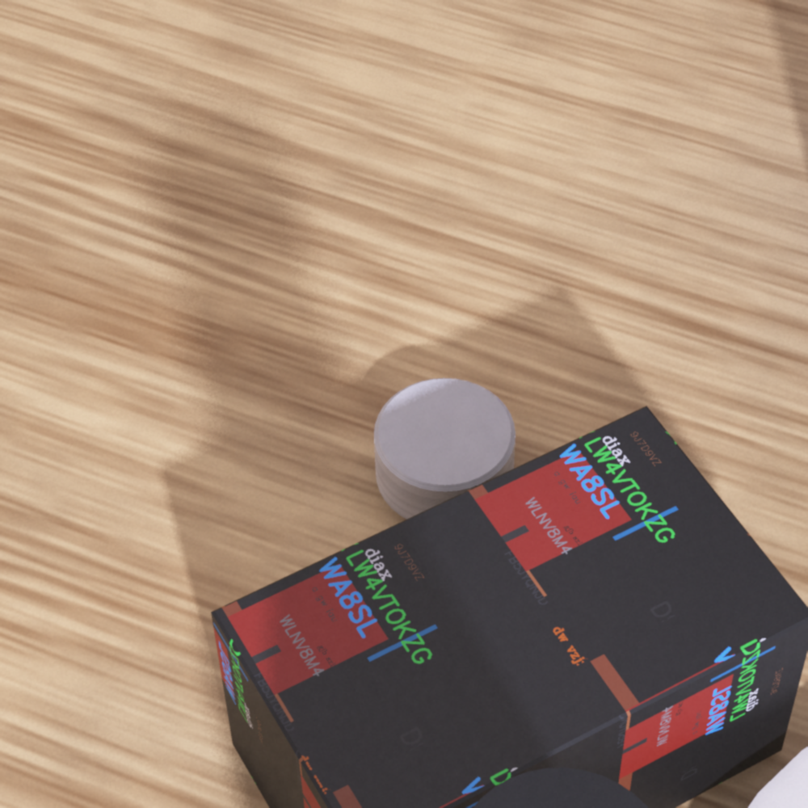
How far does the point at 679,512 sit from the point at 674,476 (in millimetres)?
11

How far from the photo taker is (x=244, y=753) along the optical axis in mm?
549

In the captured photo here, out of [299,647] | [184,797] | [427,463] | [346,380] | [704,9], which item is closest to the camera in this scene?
[299,647]

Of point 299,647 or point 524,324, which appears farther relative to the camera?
point 524,324

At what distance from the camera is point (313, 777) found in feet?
1.575

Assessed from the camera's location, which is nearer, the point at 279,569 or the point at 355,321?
the point at 279,569

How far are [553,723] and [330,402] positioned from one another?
6.66 inches

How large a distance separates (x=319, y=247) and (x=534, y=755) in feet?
0.758

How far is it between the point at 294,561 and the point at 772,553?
0.133 m

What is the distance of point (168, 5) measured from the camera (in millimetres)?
735

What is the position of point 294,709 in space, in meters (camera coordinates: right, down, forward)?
(-0.025, 0.070, 0.491)

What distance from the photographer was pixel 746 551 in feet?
1.690

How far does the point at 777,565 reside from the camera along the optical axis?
0.592m

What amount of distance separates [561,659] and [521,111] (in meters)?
0.257

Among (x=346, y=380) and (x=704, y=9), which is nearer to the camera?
(x=346, y=380)

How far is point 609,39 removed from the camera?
28.41 inches

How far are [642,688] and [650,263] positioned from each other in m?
0.201

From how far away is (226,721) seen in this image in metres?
0.565

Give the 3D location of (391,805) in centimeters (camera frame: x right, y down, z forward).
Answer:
(-0.3, 9.0, 47.5)

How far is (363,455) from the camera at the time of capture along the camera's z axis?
61.7 centimetres

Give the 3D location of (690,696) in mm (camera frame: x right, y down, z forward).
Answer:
(67, 68, 499)

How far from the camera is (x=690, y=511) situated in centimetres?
52.3

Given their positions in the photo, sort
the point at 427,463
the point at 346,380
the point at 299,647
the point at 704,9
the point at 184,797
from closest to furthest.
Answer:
the point at 299,647
the point at 184,797
the point at 427,463
the point at 346,380
the point at 704,9
